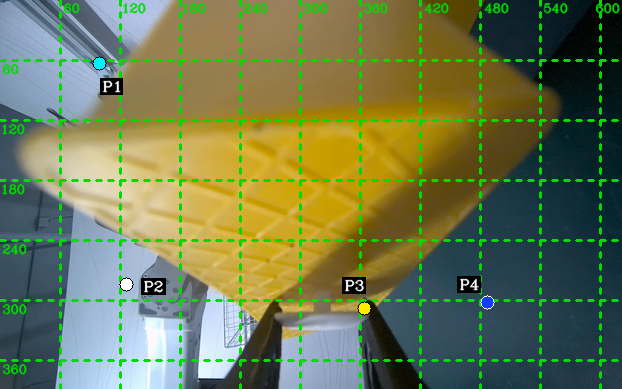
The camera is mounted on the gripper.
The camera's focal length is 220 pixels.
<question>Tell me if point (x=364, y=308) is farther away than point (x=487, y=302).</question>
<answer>No.</answer>
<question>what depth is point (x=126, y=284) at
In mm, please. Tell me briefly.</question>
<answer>Approximately 752 millimeters.</answer>
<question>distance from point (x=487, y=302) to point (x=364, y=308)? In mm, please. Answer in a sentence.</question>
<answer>It's about 228 millimeters.</answer>
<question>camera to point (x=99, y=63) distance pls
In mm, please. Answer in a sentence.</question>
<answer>It's about 463 millimeters away.</answer>
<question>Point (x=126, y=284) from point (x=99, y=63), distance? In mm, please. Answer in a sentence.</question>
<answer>It comes to 652 millimeters.</answer>
